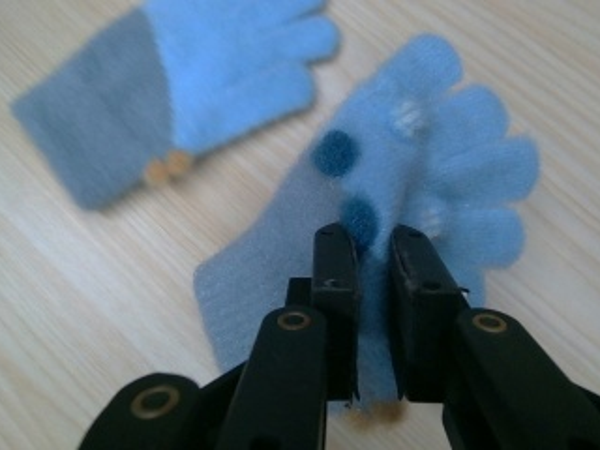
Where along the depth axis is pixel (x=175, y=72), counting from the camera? That's 7 inches.
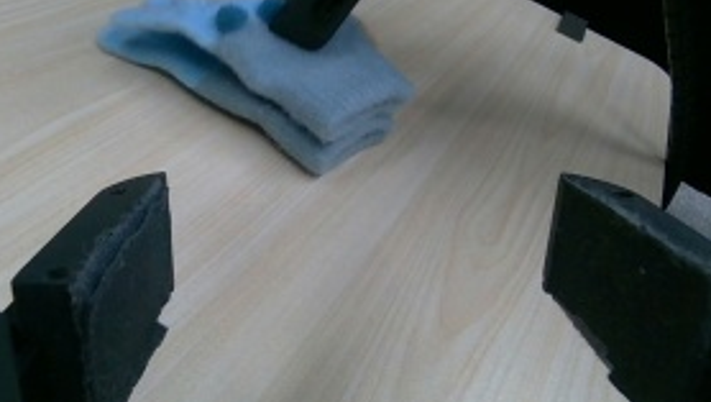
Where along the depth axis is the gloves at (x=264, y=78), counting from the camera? That's 8 inches.
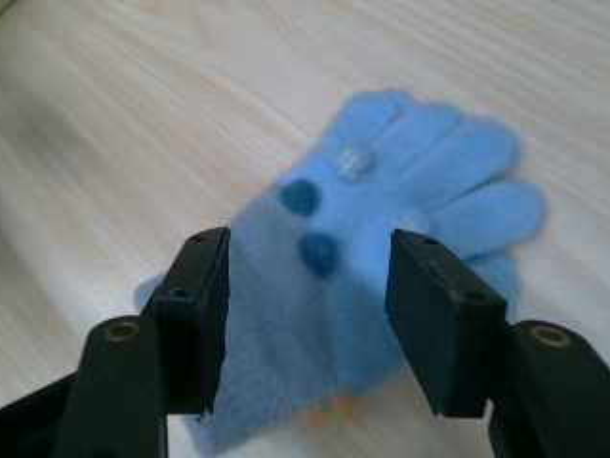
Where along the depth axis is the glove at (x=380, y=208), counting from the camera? That's 6 inches.
